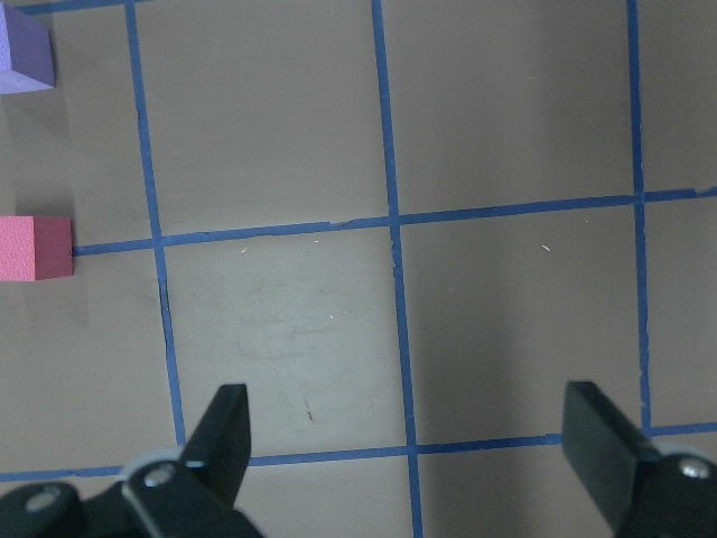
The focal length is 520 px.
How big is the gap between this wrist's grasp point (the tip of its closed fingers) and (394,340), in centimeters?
37.3

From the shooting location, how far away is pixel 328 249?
1.717ft

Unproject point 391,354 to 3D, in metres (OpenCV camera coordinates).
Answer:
(0.024, 0.089, 0.532)

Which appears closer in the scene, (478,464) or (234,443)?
(234,443)

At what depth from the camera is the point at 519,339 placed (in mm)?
527

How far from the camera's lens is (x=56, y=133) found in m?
0.520

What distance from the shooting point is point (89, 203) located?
1.724ft

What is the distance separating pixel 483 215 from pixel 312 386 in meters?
0.244

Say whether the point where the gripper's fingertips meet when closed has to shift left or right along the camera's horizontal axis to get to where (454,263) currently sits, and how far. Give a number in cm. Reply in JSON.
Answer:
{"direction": "right", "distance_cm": 7.5}

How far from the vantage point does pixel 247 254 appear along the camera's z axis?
52.6cm

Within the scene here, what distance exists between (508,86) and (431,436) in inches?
14.02

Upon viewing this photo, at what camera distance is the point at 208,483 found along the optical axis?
11.0cm

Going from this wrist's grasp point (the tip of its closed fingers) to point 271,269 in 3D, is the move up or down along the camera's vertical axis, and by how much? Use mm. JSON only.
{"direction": "up", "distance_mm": 36}

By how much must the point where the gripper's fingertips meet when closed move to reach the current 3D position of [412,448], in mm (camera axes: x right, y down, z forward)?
(35, 149, 381)

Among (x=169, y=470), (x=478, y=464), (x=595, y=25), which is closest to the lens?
(x=169, y=470)

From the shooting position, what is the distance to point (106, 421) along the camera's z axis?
54.7 centimetres

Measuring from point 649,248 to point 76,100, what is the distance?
0.583 metres

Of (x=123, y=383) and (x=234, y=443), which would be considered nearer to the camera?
(x=234, y=443)

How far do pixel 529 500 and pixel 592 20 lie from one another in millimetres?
481

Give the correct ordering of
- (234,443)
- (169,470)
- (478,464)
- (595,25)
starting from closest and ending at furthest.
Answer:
(169,470) < (234,443) < (595,25) < (478,464)

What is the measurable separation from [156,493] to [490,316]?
461 mm

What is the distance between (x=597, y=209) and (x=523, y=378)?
183 millimetres

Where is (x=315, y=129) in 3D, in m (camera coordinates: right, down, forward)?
(-0.051, -0.135, 0.512)

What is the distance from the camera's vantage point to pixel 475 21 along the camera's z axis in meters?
0.499

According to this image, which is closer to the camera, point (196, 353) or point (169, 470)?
point (169, 470)

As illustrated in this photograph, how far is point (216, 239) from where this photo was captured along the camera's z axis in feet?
1.724

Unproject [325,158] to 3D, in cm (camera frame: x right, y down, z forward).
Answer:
(-4.2, -10.7, 51.5)
